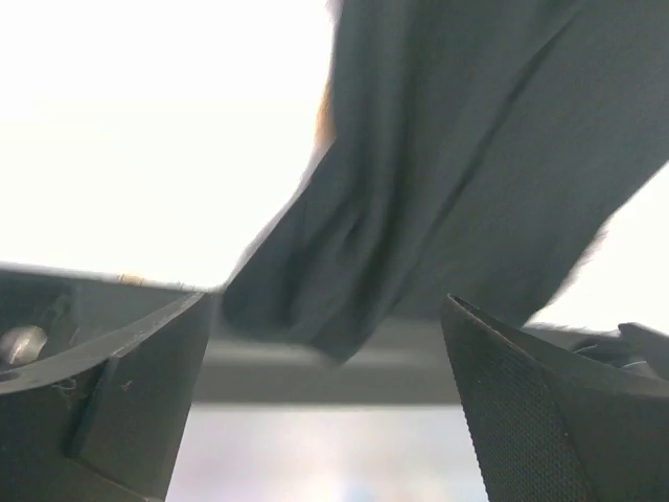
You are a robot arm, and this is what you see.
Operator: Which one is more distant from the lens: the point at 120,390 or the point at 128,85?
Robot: The point at 128,85.
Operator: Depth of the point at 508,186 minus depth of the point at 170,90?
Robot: Around 7.2 centimetres.
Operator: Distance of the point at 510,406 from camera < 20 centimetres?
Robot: Yes.
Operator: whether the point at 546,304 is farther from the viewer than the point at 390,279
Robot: Yes.
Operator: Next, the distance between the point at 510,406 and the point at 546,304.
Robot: Around 26.3 centimetres.
